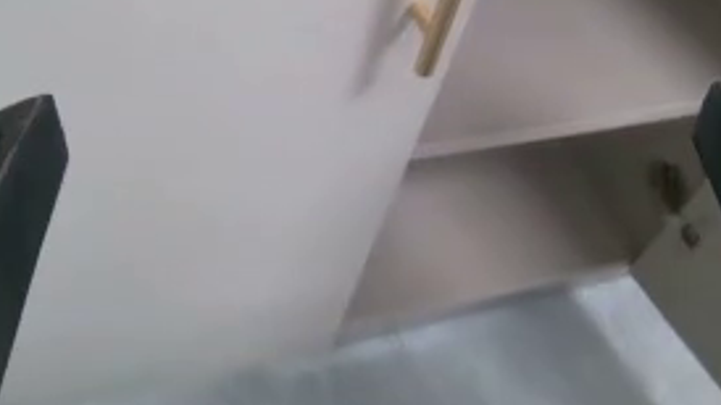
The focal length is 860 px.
Checking the point at (372, 135) against the point at (580, 343), the one with less depth is the point at (372, 135).
The point at (169, 85) has a depth from the camera of 450 mm.
In camera coordinates, the point at (182, 106) has a depth of 469 mm.
The depth at the point at (543, 351) is 1027 mm.
The depth at the point at (230, 311) is 702 mm.
